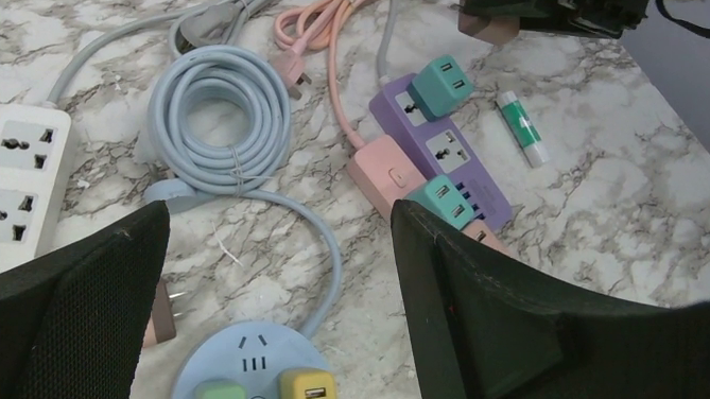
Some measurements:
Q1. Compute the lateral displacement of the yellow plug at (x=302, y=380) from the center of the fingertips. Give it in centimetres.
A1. 0.7 cm right.

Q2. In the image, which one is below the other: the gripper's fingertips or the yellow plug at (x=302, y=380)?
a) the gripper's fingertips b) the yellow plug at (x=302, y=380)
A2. b) the yellow plug at (x=302, y=380)

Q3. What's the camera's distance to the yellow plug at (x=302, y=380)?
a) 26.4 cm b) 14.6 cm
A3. a) 26.4 cm

